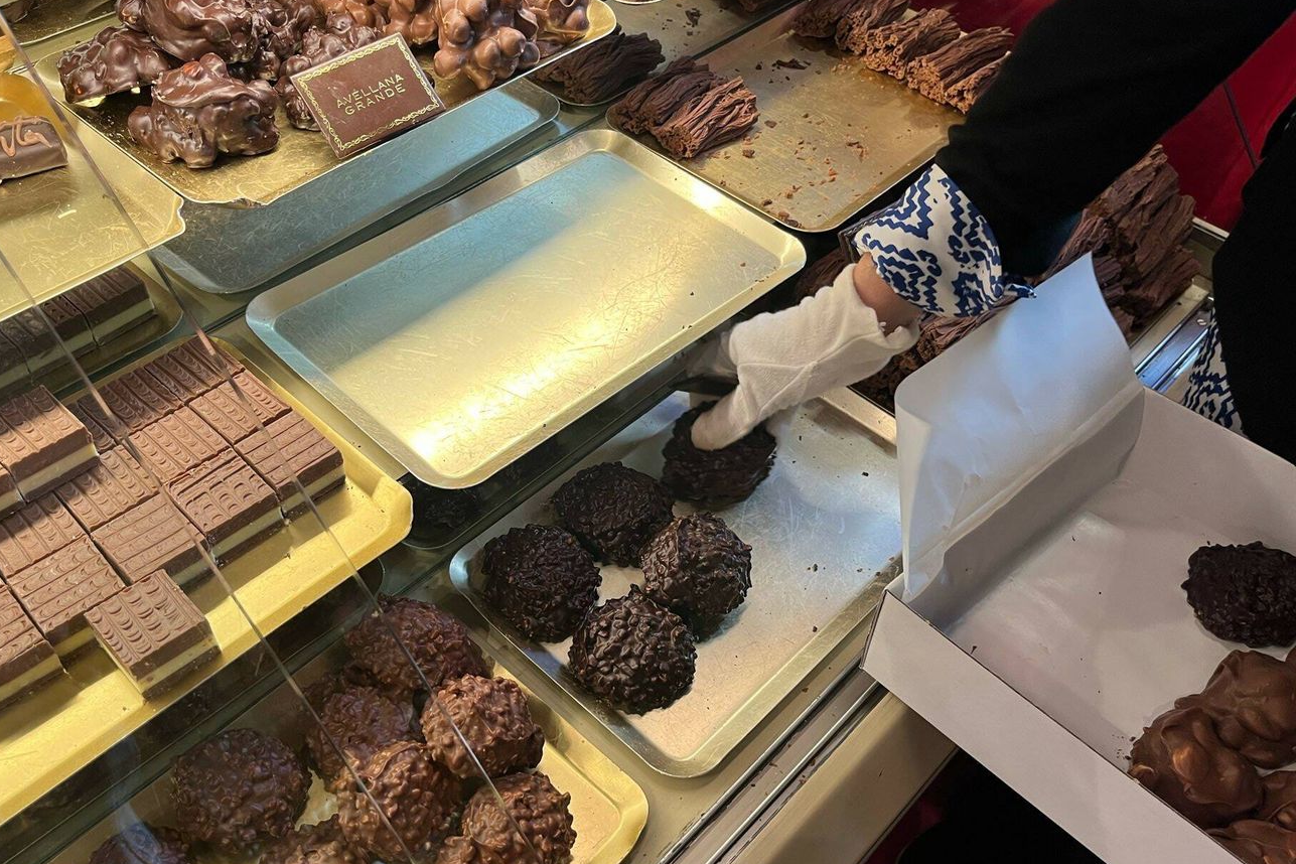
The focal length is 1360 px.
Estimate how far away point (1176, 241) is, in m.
1.058
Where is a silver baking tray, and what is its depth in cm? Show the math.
Position in the image: (521, 302)
Endpoints: (307, 380), (764, 219)
Size in pixels = √((764 - 307)² + (380 - 219)²) = 485 px
Actual size ≈ 32.9 cm
Distance = focal length × actual size / size in pixels = 1360 × 32.9 / 485 = 92.3 cm
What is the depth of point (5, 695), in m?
0.629
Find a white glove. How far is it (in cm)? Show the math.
Position in the image: (794, 358)
Endpoints: (692, 428), (915, 323)
Size in pixels = √((915 - 692)² + (428 - 323)²) = 246 px
Actual size ≈ 15.4 cm
Distance = focal length × actual size / size in pixels = 1360 × 15.4 / 246 = 85.1 cm
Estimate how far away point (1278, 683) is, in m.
0.762
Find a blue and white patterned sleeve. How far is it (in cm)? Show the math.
Position in the image: (939, 250)
Endpoints: (889, 207), (998, 302)
Size in pixels = √((998 - 889)² + (302 - 207)²) = 145 px
Actual size ≈ 7.9 cm
Distance = focal length × actual size / size in pixels = 1360 × 7.9 / 145 = 74.1 cm
